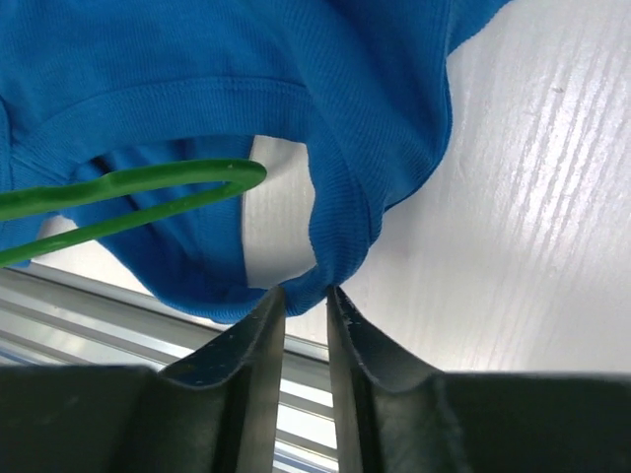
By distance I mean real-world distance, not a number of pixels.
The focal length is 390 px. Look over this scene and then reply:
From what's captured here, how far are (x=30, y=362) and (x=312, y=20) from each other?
0.32 m

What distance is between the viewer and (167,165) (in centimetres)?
11.9

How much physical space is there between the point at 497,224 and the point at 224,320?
0.12 m

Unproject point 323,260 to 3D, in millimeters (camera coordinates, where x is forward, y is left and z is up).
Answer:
(137, -3, -7)

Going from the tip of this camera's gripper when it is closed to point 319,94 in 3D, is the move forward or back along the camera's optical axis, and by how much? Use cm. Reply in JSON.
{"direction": "back", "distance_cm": 2.3}

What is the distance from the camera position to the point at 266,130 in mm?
162

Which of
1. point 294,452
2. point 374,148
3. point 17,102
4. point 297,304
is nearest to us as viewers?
point 374,148

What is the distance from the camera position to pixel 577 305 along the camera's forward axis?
15.2 centimetres

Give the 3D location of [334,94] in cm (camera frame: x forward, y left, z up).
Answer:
(12.4, -0.6, 4.7)

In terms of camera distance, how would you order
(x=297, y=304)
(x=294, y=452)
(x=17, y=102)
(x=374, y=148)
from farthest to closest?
(x=294, y=452), (x=17, y=102), (x=297, y=304), (x=374, y=148)

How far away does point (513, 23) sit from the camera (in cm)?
12.7

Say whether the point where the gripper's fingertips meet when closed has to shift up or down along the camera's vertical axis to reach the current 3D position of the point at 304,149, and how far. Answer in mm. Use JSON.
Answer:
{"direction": "up", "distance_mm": 59}

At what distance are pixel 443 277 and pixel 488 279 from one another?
0.02 meters

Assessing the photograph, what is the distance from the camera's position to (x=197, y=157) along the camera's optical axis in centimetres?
17.9

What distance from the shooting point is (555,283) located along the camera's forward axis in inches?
5.98

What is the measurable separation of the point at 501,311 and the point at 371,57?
0.12 metres

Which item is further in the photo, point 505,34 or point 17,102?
point 17,102

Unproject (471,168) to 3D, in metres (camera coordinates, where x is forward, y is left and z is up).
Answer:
(0.147, -0.060, 0.027)

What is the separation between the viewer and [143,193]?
192mm

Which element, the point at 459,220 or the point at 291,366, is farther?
the point at 291,366

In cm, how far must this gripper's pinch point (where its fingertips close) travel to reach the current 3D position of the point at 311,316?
5.3

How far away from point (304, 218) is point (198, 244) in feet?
0.19

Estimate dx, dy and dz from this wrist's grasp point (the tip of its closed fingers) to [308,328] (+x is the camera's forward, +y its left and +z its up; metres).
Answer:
(0.052, 0.000, -0.026)

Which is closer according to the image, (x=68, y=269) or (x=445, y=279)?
(x=445, y=279)

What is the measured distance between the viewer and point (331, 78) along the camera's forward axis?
0.12 meters

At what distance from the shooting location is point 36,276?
26.6cm

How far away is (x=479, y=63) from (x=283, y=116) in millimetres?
75
